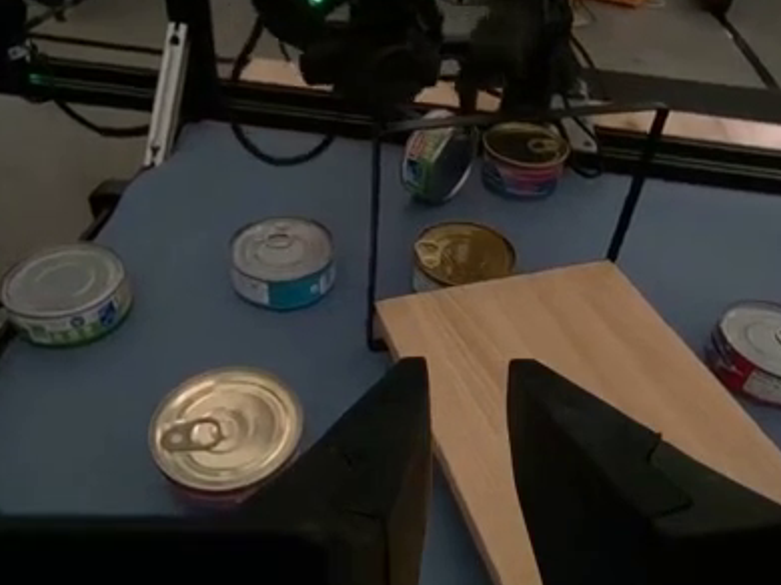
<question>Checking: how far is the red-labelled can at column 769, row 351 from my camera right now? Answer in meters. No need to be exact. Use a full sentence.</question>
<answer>Measured from the camera, the red-labelled can at column 769, row 351 is 0.47 meters away.</answer>
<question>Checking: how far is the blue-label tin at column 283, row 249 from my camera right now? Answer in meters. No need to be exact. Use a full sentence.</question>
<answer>Measured from the camera, the blue-label tin at column 283, row 249 is 0.52 meters away.</answer>
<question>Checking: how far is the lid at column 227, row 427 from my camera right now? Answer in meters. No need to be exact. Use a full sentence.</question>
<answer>Measured from the camera, the lid at column 227, row 427 is 0.37 meters away.</answer>
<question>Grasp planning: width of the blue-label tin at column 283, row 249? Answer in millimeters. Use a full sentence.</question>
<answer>To fit around the blue-label tin at column 283, row 249, the fingers should spread 76 millimeters.</answer>
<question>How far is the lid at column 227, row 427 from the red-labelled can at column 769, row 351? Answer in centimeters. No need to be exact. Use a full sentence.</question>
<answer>The distance separating the lid at column 227, row 427 and the red-labelled can at column 769, row 351 is roughly 38 centimeters.</answer>
